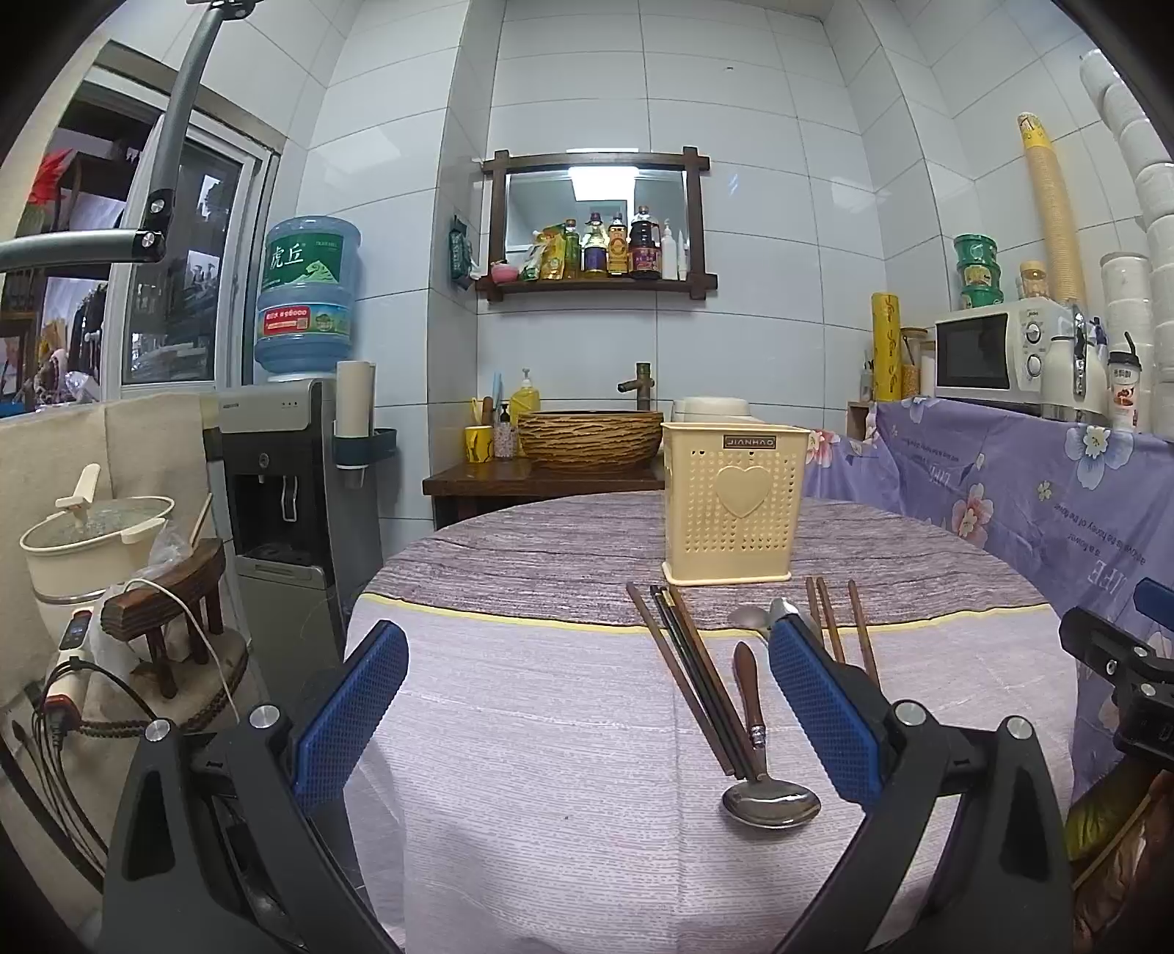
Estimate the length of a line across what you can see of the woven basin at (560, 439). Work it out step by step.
True size ≈ 13.5 cm
Edges: (590, 411), (591, 468)
Size in pixels = √((591 - 590)² + (468 - 411)²) = 57 px
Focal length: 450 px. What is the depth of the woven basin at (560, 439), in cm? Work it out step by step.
Depth = focal length × true size / size in pixels = 450 × 13.5 / 57 = 106.6 cm
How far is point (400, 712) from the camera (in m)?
0.237
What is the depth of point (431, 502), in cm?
112.0
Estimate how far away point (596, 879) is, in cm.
13.2
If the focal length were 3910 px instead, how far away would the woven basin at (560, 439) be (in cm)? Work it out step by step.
Depth = focal length × true size / size in pixels = 3910 × 13.5 / 57 = 926.1 cm
